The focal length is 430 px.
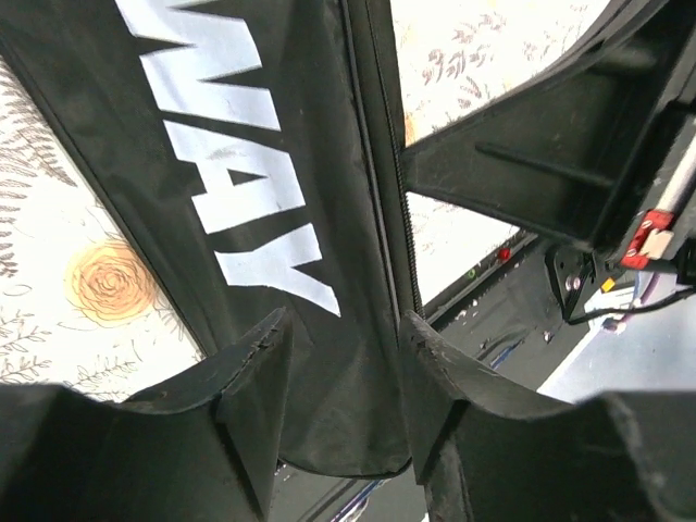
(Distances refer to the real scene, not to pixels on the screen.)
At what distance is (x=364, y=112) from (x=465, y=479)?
128mm

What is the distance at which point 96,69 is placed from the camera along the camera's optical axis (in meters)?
0.18

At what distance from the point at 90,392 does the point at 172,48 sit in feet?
0.52

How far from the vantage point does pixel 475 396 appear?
0.247 ft

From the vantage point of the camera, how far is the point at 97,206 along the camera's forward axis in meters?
0.19

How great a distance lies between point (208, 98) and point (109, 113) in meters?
0.04

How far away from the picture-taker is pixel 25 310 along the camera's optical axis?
177 mm

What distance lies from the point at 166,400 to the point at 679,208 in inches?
6.08

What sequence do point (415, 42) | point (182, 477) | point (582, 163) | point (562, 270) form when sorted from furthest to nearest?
point (562, 270), point (415, 42), point (582, 163), point (182, 477)

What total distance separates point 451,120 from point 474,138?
15.9 centimetres

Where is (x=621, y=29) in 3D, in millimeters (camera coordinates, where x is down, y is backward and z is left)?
(-72, -128, -83)

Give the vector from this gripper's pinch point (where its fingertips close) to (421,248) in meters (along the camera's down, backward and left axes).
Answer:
(-0.031, -0.147, -0.052)

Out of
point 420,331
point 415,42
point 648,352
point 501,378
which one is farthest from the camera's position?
point 648,352

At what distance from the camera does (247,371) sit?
0.295 ft

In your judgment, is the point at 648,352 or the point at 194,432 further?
the point at 648,352

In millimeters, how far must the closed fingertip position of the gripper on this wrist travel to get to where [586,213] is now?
96

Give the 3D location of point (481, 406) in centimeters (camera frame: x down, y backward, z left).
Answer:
(2.2, -6.7, -2.1)

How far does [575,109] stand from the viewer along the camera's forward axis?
14.6cm

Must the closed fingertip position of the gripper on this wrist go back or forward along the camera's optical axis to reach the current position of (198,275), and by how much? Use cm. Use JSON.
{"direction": "forward", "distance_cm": 5.3}

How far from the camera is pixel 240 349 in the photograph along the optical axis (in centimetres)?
10.3

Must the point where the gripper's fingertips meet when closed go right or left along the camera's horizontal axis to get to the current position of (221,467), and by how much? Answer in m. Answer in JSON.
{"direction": "left", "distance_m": 0.020}

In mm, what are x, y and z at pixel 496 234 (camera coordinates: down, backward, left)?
(-24, -338, -117)

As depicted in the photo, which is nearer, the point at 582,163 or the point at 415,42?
the point at 582,163

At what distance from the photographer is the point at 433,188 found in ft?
0.54

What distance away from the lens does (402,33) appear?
10.70 inches

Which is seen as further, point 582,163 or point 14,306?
point 14,306
